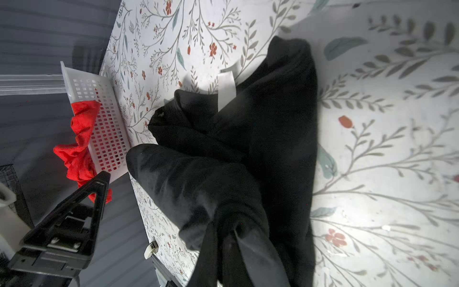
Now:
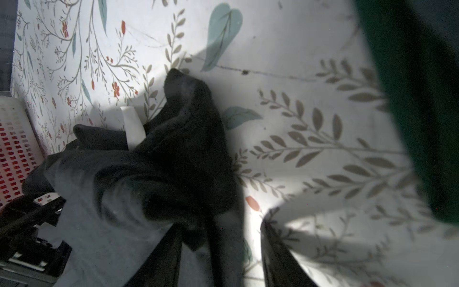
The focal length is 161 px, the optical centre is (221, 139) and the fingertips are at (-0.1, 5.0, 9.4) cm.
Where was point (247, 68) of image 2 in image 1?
[359, 2]
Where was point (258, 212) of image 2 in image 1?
[350, 128]
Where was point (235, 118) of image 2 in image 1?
[338, 49]
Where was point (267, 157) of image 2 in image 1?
[367, 76]
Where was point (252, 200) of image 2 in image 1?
[345, 119]
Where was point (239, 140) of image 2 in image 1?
[339, 68]
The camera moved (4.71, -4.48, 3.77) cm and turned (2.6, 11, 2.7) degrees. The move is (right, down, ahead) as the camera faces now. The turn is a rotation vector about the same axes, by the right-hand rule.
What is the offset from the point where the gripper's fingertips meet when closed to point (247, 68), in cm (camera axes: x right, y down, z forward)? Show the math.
Match in image 1: (359, 2)
Lens distortion: small
Without the rotation = (359, 2) rotated by (-2.6, -11, -2.7) degrees = (304, 25)
Parallax in x = 304 - 247 = 57 px
Pixels from centre = 304 - 221 = 83 px
Depth = (focal length * move right - pixels from centre * move ahead) / parallax = (161 * 4.71 - 83 * 3.77) / 57 = (758.31 - 312.91) / 57 = 445.4 / 57 = 7.8 cm
Right of the camera ~ 1.3 cm
Down from the camera ~ -3.2 cm
From the fingertips = (right, down, depth) - fingertips = (1.3, -3.2, 7.8) - (-0.1, 5.0, 9.4) = (1.4, -8.2, -1.6) cm
Between the fingers? no
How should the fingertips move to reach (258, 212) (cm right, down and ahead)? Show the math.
Match in image 1: (350, 128)
Lens distortion: small
Without the rotation = (350, 128) rotated by (-2.6, -11, -2.7) degrees = (305, 132)
Parallax in y = 132 - 212 = -80 px
Pixels from centre = 132 - 139 = -7 px
Depth = (focal length * move down - pixels from centre * move ahead) / parallax = (161 * (-4.48) - (-7) * 3.77) / (-80) = (-721.28 - (-26.39)) / (-80) = -694.89 / (-80) = 8.7 cm
Right of the camera ~ 2.0 cm
Down from the camera ~ 3.7 cm
From the fingertips = (right, down, depth) - fingertips = (2.0, 3.7, 8.7) - (-0.1, 5.0, 9.4) = (2.1, -1.3, -0.7) cm
Between the fingers? maybe
